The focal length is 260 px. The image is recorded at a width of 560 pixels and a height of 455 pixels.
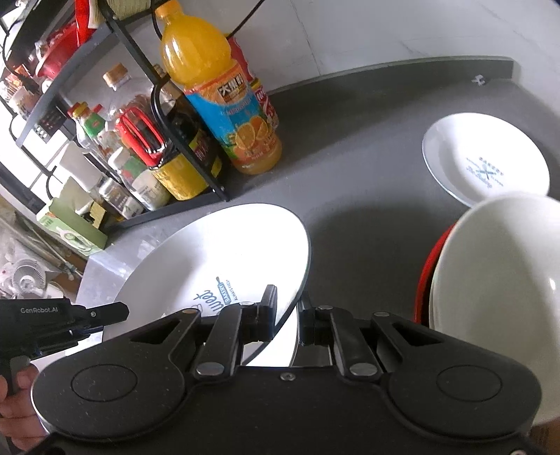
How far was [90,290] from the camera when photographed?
16.66 inches

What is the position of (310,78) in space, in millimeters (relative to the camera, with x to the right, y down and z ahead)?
(43, -279, 415)

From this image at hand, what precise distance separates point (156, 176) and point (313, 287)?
0.278m

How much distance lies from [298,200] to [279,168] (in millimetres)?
78

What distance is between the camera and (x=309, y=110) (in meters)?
0.441

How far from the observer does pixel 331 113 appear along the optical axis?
1.360 feet

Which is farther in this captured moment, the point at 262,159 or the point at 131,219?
the point at 131,219

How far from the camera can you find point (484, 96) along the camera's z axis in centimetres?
31.4

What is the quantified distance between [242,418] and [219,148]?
40.3cm

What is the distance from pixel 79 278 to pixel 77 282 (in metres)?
0.028

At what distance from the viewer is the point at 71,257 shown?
1054 millimetres

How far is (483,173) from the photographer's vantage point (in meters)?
0.245

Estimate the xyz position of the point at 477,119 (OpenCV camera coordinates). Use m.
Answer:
(0.259, -0.153, 0.260)

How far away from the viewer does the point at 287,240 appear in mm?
171

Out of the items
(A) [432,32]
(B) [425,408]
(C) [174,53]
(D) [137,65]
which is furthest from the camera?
(D) [137,65]

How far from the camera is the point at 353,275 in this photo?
25.7cm

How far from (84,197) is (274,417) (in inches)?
24.55

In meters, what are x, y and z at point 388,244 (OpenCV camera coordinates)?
(0.107, 0.013, 0.260)

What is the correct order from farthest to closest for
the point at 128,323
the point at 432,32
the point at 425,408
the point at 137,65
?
the point at 137,65
the point at 432,32
the point at 128,323
the point at 425,408

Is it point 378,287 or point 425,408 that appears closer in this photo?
point 425,408

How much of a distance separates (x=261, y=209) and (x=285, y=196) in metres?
0.159

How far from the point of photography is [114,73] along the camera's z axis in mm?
238

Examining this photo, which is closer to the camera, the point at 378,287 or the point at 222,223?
the point at 222,223
